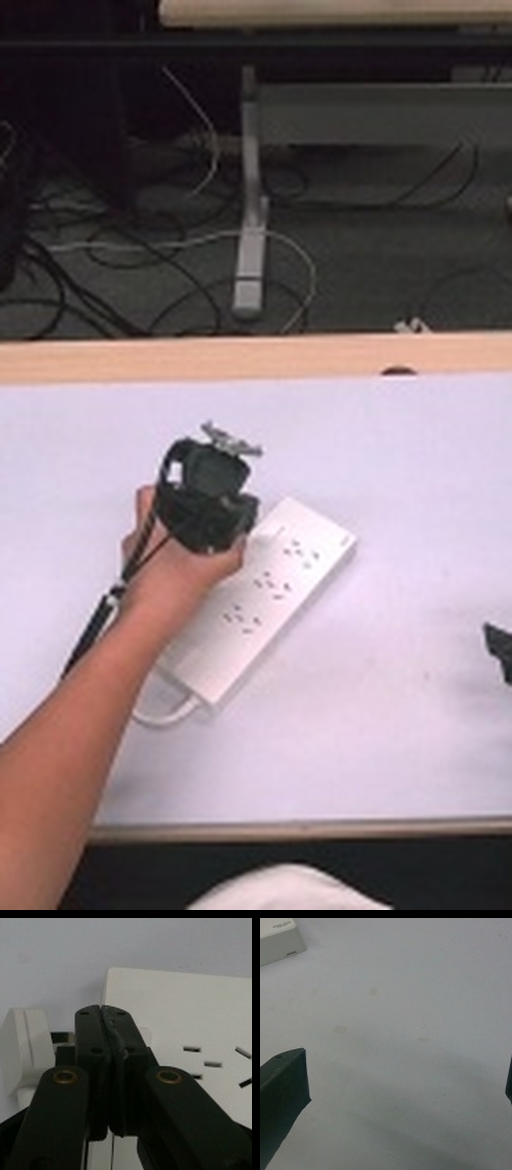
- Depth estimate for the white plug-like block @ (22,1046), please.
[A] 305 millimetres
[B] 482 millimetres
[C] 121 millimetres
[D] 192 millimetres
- C
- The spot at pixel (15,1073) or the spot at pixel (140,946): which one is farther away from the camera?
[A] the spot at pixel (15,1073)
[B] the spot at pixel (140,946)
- B
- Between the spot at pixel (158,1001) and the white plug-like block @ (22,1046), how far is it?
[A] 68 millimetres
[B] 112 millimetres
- A
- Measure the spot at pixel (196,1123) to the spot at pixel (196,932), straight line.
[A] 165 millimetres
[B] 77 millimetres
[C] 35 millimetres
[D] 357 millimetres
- A
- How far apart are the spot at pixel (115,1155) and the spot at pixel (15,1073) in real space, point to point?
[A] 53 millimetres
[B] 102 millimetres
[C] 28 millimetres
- A
